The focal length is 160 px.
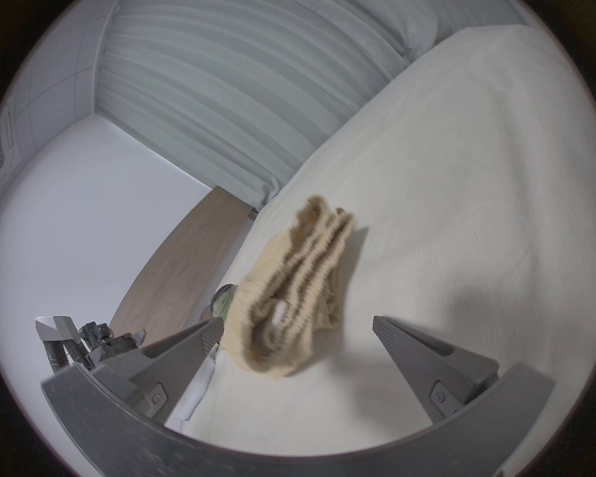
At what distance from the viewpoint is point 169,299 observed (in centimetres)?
75.3

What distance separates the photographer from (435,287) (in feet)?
0.253

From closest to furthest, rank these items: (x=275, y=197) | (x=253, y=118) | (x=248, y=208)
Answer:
(x=253, y=118) → (x=275, y=197) → (x=248, y=208)

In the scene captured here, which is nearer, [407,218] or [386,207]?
[407,218]

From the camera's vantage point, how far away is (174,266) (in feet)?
2.808

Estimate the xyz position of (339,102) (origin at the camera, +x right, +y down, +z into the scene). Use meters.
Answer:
(0.227, -0.741, 0.696)

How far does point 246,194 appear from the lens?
1.287m

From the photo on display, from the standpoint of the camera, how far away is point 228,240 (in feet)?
3.802

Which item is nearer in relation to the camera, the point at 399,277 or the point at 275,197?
the point at 399,277

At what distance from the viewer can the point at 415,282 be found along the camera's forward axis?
3.60 inches

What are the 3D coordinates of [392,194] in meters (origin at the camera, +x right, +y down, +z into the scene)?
(0.107, -0.050, 0.161)

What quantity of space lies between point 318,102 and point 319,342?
3.457ft

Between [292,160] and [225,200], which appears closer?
[292,160]

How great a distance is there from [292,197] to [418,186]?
0.540 m

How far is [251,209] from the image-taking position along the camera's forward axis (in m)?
1.400

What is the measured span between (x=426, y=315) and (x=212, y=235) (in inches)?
48.92

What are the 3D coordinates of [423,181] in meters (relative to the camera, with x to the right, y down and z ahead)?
(0.125, -0.057, 0.129)

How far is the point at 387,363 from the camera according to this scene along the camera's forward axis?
0.250ft

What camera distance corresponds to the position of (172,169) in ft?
3.818

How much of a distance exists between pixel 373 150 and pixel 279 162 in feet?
3.119

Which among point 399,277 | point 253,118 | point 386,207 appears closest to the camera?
point 399,277

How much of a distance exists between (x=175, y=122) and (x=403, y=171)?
1543 mm

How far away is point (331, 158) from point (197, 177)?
1272mm
